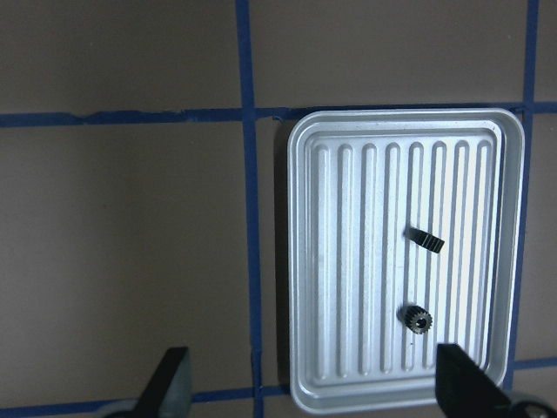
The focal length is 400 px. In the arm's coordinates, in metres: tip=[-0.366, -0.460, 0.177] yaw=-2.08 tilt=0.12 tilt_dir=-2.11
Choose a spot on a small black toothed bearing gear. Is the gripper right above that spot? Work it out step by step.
Small black toothed bearing gear: at (419, 320)
Spot straight below the gripper: (268, 254)
Gap right in the image ≈ 0.131 m
Gap up in the image ≈ -0.065 m
Image right, in the arm's axes = (cos(yaw), sin(yaw)) = (cos(-2.08), sin(-2.08)) = (-0.487, -0.873)
Image up, in the arm's axes = (-sin(yaw), cos(yaw)) = (0.873, -0.487)
Move = gap right * image right + gap up * image up = 0.131 * (-0.487, -0.873) + (-0.065) * (0.873, -0.487) = (-0.121, -0.083) m
New position = tip + move = (-0.366, -0.460) + (-0.121, -0.083) = (-0.487, -0.543) m
Distance to move = sqrt((-0.121)^2 + (-0.083)^2) = 0.147 m
Lined up (within 0.02 m)? 0.147 >= 0.02, so no
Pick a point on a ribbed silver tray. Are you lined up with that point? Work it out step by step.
Ribbed silver tray: at (374, 174)
Spot straight below the gripper: (268, 254)
Gap right in the image ≈ 0.089 m
Gap up in the image ≈ 0.064 m
Image right, in the arm's axes = (cos(yaw), sin(yaw)) = (cos(-2.08), sin(-2.08)) = (-0.487, -0.873)
Image up, in the arm's axes = (-sin(yaw), cos(yaw)) = (0.873, -0.487)
Move = gap right * image right + gap up * image up = 0.089 * (-0.487, -0.873) + 0.064 * (0.873, -0.487) = (0.013, -0.109) m
New position = tip + move = (-0.366, -0.460) + (0.013, -0.109) = (-0.353, -0.569) m
Distance to move = sqrt(0.013^2 + (-0.109)^2) = 0.110 m
Lined up (within 0.02 m)? 0.110 >= 0.02, so no
